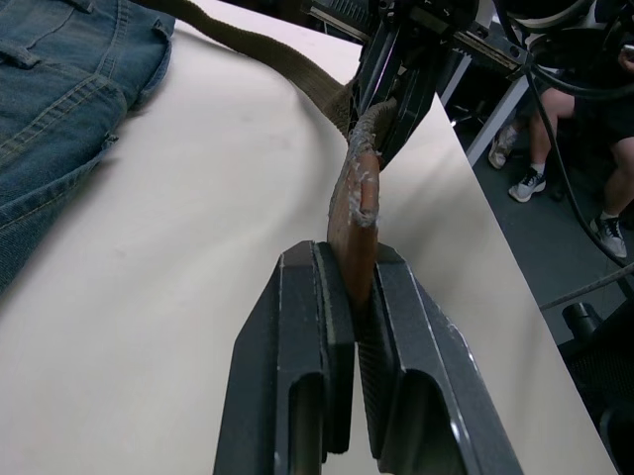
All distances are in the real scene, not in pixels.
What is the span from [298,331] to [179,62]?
37.4 cm

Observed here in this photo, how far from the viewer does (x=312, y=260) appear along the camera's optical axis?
73 mm

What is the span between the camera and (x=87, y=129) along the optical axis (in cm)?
22.6

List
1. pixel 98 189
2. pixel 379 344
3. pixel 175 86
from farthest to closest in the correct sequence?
1. pixel 175 86
2. pixel 98 189
3. pixel 379 344

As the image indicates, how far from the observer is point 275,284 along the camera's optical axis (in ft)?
0.227

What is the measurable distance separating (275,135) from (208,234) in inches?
5.10

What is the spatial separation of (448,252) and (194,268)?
175mm

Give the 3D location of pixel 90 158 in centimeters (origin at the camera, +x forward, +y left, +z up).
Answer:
(22.4, 13.1, 4.5)

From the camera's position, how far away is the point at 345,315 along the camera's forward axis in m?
0.064

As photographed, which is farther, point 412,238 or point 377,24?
point 412,238

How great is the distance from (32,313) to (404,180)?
275mm

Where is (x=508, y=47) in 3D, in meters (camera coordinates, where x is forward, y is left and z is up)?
(0.185, -0.092, 0.090)

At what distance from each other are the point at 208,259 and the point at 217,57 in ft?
0.853

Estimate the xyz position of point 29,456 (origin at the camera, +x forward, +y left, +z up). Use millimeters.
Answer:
(133, 99, -76)

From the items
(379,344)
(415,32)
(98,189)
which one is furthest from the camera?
(98,189)

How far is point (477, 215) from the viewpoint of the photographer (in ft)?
1.078

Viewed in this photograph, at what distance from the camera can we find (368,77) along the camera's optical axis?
0.175 metres

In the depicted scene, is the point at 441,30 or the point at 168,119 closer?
the point at 441,30

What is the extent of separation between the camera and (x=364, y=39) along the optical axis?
20.5 cm

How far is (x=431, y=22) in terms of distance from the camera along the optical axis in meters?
0.174

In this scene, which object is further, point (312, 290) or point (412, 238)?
point (412, 238)

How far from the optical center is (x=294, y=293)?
0.066 m

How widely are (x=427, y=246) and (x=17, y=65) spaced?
11.14 inches
